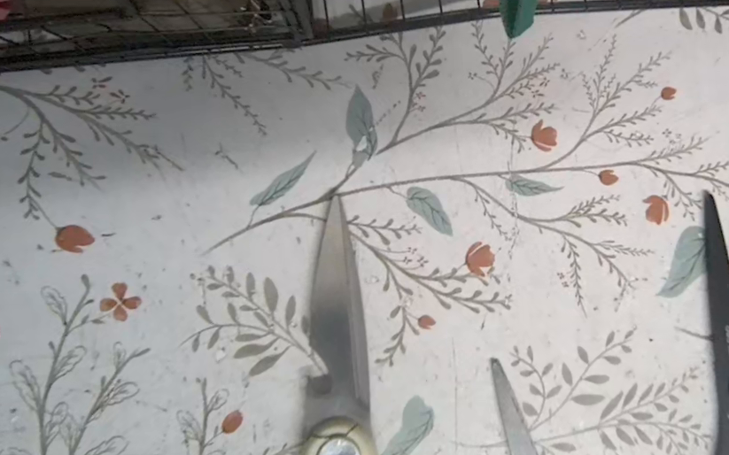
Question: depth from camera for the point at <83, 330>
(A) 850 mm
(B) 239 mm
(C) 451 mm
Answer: B

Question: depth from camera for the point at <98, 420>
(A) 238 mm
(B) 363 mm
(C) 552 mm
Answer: A

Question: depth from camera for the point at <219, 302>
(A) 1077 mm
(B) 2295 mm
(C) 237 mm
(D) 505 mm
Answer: C

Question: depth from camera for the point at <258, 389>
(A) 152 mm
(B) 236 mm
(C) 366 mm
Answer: B

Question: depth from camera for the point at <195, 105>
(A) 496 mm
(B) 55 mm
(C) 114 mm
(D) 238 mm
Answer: D

